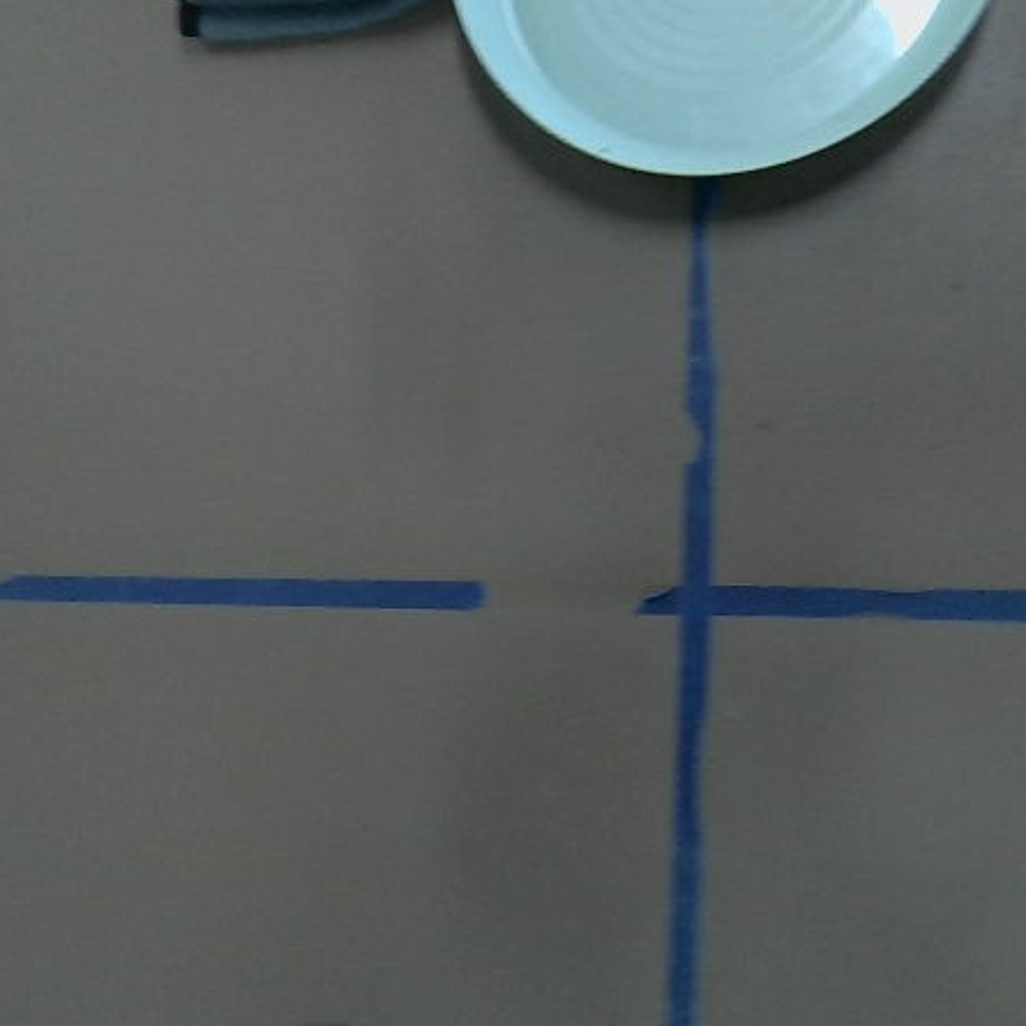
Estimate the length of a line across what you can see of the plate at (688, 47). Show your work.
Real size: about 15.8 cm
Edges: (473, 47), (955, 47)
Size in the image = 955 - 473 = 482 px
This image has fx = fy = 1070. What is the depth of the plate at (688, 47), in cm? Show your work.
Distance from the camera = focal length * real size / size in the image = 1070 * 15.8 / 482 = 35.1 cm
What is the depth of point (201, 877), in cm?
37.8
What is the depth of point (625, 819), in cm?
35.1
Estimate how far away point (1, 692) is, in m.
0.399
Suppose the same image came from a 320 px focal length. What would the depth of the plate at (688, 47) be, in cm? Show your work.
Distance from the camera = focal length * real size / size in the image = 320 * 15.8 / 482 = 10.5 cm
